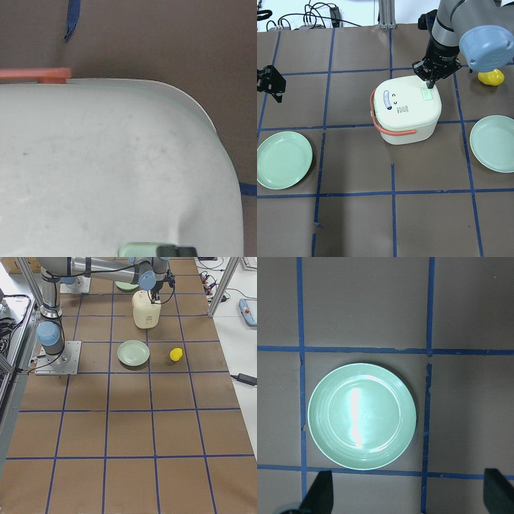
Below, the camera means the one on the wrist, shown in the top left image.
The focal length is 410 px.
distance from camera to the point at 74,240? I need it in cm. 16.6
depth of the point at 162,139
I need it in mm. 160
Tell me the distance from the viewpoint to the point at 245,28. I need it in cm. 31.9
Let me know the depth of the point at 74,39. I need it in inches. 13.5
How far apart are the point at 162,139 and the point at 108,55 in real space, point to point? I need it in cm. 19.5
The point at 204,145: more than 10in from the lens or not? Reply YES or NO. NO
